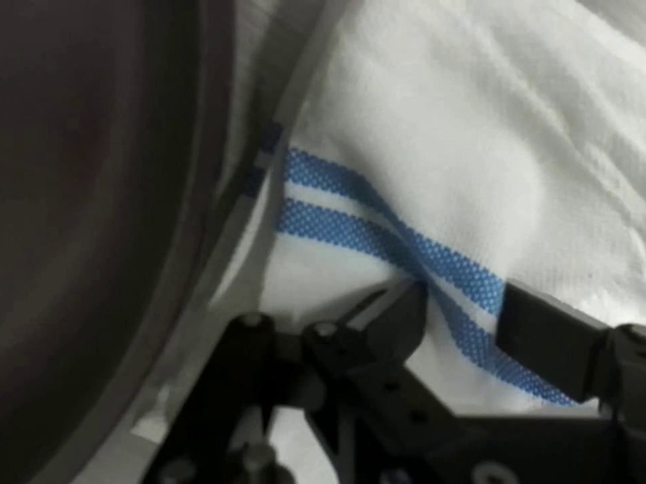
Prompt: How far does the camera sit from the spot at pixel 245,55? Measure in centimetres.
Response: 14.9 centimetres.

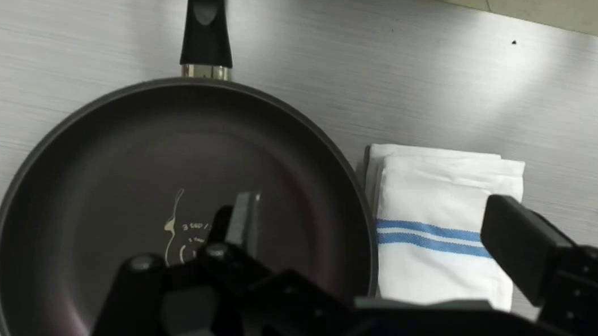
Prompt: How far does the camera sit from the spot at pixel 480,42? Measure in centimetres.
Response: 41.7 centimetres.

